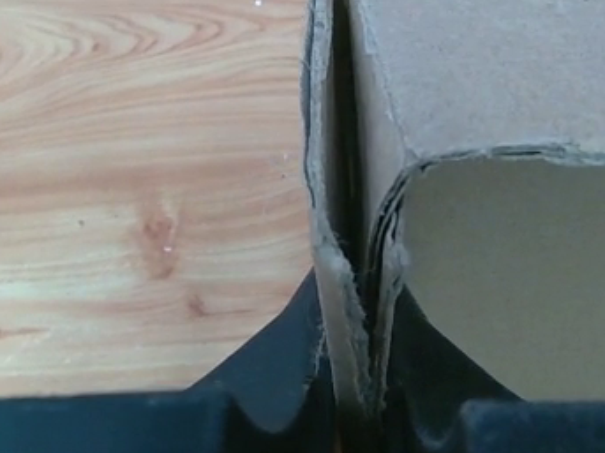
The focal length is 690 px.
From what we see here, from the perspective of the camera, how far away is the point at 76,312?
27.2cm

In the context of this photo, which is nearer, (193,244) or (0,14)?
(193,244)

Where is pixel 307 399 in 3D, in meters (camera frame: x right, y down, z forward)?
(0.001, 0.020, 0.081)

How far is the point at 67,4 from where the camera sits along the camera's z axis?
32.3 centimetres

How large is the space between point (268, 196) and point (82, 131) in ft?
0.29

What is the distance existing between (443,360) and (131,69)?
0.817ft

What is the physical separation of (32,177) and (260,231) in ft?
0.33

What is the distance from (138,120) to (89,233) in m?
0.05

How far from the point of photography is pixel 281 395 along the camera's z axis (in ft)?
0.27

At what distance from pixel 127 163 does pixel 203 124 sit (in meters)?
0.04

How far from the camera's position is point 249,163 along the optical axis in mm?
284

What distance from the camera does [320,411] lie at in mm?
89

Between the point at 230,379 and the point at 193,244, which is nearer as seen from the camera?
the point at 230,379

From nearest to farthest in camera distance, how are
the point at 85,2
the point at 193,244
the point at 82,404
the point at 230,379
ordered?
1. the point at 82,404
2. the point at 230,379
3. the point at 193,244
4. the point at 85,2

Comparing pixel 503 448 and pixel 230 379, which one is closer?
pixel 503 448

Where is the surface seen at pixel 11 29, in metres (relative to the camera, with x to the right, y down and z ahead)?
(-0.132, -0.090, 0.321)

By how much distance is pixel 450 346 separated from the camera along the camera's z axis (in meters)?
0.10

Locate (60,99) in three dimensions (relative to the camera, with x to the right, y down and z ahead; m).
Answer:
(-0.104, -0.055, 0.305)

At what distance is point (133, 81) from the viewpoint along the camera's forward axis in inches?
11.96

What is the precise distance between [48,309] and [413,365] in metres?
0.21

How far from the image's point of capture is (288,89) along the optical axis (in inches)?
11.56

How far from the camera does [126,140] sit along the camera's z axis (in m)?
0.29

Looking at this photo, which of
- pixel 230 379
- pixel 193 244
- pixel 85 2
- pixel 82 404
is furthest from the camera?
pixel 85 2
